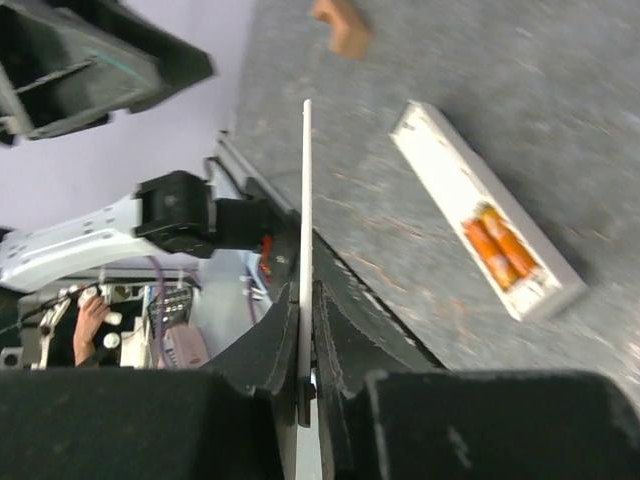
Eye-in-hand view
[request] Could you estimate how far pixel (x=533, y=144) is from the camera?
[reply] about 9.0 in
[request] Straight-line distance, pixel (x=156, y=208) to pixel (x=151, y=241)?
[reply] about 1.4 in
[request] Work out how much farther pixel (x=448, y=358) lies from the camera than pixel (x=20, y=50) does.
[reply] about 2.2 in
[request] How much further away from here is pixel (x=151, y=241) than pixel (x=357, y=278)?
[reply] about 3.6 in
